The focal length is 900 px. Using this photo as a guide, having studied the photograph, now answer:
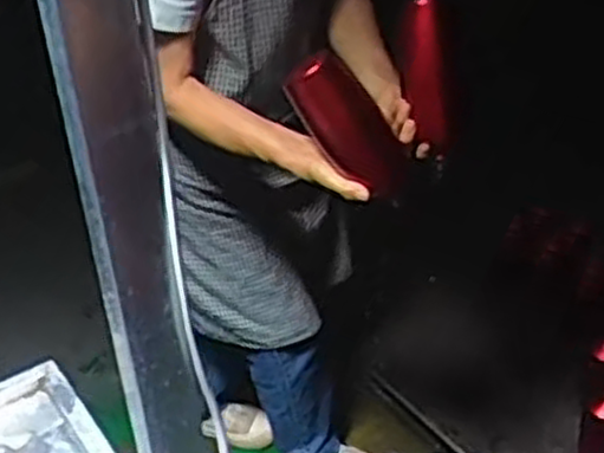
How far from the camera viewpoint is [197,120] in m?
1.190

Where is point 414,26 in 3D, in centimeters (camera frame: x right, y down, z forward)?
(14.0, -24.9, 112.6)

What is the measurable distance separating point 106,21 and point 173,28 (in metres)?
0.546

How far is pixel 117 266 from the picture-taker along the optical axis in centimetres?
71.1

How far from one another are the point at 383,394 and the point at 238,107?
2.821 ft

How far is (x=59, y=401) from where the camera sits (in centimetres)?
103.7

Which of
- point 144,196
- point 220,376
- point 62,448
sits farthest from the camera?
point 220,376

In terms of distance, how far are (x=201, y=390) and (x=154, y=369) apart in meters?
0.064

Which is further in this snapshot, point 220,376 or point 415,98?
point 220,376

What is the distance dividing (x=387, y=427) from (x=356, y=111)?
0.896 metres

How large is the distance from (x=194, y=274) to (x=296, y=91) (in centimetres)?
52.1

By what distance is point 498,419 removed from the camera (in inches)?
69.73

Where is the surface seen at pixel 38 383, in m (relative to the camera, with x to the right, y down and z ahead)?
(-0.317, 0.189, 1.074)

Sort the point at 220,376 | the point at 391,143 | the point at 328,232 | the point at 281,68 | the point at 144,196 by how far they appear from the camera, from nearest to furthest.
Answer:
the point at 144,196
the point at 391,143
the point at 281,68
the point at 328,232
the point at 220,376

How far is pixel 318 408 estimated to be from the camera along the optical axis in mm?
1668

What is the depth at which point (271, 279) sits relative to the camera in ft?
4.925

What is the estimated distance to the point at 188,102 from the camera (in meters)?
1.189

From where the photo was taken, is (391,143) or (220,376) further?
(220,376)

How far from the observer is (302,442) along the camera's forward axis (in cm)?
168.9

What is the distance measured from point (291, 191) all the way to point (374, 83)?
11.59 inches

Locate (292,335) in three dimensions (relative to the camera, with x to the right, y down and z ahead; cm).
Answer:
(-1.7, 18.9, 156.5)

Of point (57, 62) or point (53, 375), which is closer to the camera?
point (57, 62)

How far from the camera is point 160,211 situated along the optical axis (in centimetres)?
71.4
